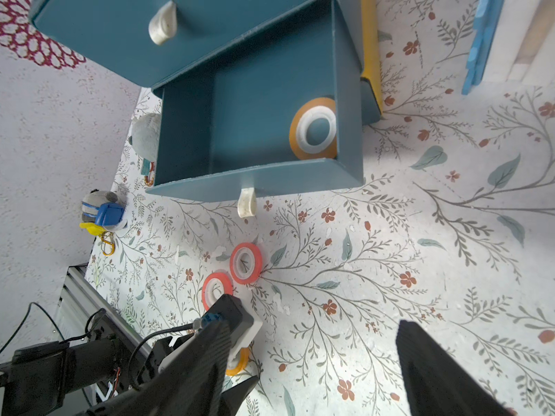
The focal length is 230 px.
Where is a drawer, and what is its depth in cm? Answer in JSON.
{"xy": [232, 104], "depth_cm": 26.4}
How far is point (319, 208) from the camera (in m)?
0.287
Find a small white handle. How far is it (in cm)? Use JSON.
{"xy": [163, 22], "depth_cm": 13.8}
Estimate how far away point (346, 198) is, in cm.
27.3
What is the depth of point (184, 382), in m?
0.068
